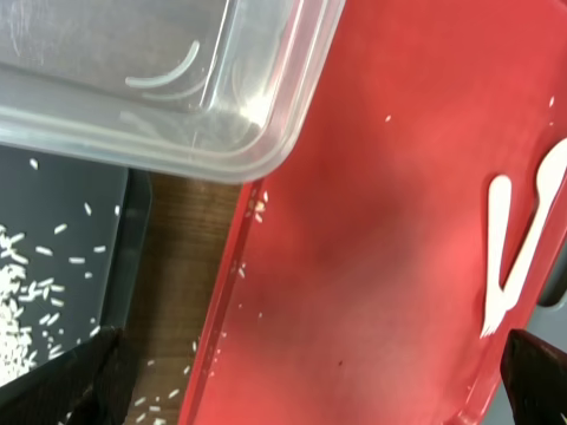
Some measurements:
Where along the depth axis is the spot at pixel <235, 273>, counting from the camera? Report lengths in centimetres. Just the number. 24
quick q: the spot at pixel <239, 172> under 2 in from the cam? No.
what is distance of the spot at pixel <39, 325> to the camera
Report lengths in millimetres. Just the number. 207
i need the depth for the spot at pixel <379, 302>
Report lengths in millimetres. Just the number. 283
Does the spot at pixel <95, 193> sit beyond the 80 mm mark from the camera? Yes.
